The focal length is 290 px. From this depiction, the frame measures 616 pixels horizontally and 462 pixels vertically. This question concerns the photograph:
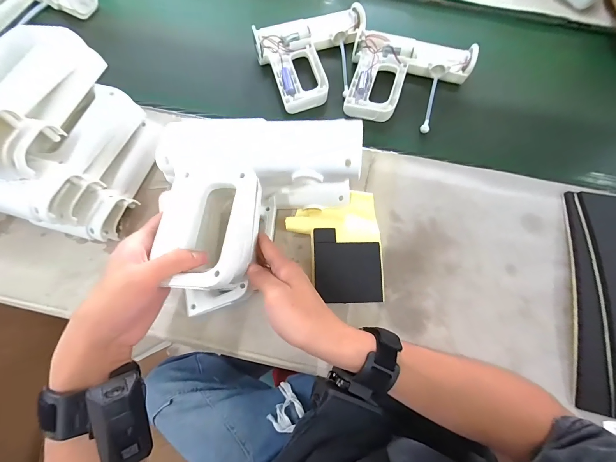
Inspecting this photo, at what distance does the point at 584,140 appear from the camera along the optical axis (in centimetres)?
69.3

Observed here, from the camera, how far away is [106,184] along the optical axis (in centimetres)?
38.0

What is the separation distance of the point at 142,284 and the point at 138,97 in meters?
0.457

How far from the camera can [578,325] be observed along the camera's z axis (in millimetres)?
373

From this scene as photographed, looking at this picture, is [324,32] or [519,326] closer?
[519,326]

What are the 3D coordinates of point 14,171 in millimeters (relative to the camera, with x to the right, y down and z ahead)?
(-303, -61, 295)

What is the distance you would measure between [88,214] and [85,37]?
17.23 inches

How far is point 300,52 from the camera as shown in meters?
0.522

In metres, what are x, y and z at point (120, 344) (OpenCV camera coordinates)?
(-0.159, 0.096, 0.241)

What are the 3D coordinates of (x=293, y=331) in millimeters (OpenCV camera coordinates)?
(-12, 88, 250)

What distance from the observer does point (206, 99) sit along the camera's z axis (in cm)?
54.9

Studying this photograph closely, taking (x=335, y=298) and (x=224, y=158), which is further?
(x=335, y=298)

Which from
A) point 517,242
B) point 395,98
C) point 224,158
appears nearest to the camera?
point 224,158

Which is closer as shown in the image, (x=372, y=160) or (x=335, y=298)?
(x=335, y=298)

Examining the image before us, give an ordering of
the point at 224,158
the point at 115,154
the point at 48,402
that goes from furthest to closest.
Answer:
the point at 115,154 → the point at 224,158 → the point at 48,402

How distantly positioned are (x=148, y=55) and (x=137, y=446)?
656 millimetres

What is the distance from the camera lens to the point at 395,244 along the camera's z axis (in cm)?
41.5

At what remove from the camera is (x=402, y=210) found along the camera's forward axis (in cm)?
42.8

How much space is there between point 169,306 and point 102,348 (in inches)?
6.16

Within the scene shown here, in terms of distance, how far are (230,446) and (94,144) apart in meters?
0.507

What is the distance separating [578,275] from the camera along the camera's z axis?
15.49 inches

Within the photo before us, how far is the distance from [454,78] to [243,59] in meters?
0.412

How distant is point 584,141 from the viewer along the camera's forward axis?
27.29 inches
